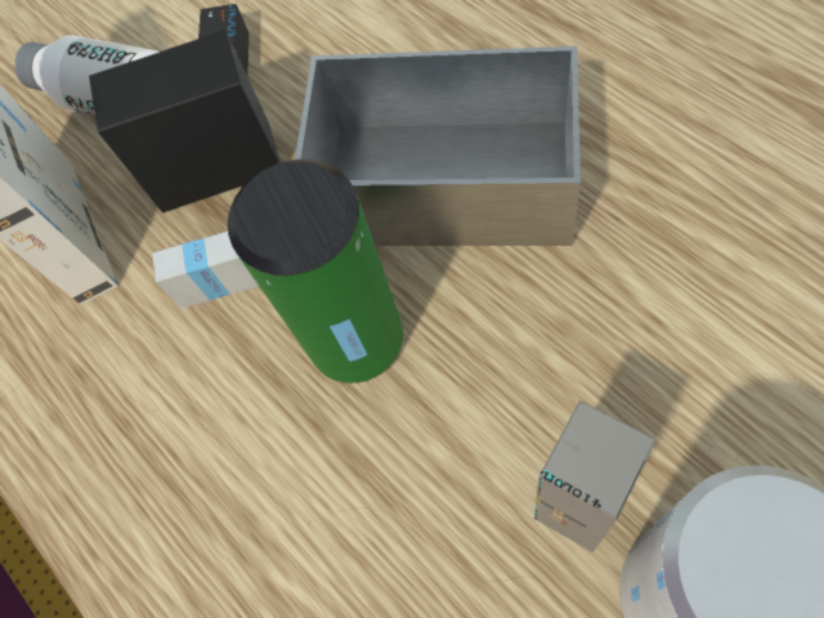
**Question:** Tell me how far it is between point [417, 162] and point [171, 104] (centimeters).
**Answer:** 14 centimeters.

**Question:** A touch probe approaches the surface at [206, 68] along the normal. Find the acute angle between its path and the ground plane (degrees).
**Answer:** 90°.

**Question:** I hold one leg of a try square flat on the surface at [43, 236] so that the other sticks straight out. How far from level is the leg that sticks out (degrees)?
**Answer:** 0°.

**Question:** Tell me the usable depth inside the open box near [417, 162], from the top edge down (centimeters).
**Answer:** 6 centimeters.

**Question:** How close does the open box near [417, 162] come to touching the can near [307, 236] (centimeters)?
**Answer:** 3 centimeters.

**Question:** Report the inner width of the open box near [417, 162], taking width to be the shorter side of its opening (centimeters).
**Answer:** 8 centimeters.

